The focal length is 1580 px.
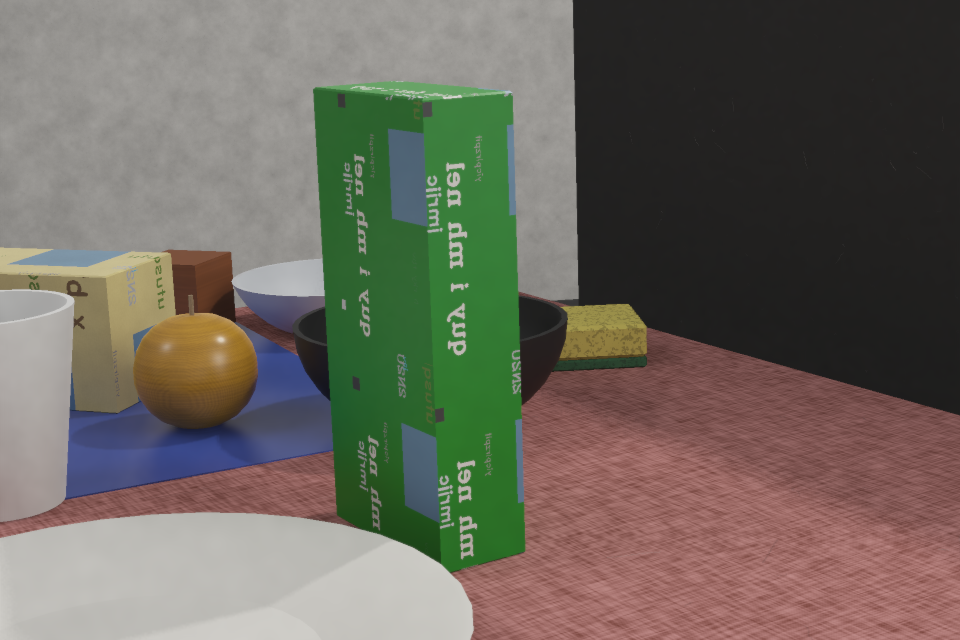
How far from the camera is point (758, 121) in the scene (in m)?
1.05

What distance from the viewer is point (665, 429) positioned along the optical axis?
77.5 centimetres

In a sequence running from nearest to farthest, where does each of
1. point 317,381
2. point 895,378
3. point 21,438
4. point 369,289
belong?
point 369,289, point 21,438, point 317,381, point 895,378

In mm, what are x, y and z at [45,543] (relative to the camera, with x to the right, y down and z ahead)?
(-165, 85, 602)

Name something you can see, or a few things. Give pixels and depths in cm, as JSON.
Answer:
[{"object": "box", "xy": [423, 315], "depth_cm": 58.2}]

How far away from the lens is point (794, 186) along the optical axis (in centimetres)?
102.8

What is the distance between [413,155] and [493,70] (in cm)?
364.4

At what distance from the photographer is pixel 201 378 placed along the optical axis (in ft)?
2.53

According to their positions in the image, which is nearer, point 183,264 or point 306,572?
point 306,572

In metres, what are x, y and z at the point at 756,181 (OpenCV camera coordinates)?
(0.185, -0.093, 1.058)

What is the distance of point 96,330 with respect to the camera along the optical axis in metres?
0.82

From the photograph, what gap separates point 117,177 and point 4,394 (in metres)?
3.52

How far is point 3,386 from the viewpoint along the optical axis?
0.65 m

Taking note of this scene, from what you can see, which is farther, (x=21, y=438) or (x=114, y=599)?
(x=21, y=438)

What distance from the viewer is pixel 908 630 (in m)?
0.54

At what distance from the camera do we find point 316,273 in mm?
1059

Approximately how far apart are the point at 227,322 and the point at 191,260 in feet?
0.72

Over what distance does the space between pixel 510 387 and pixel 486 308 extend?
0.03 metres
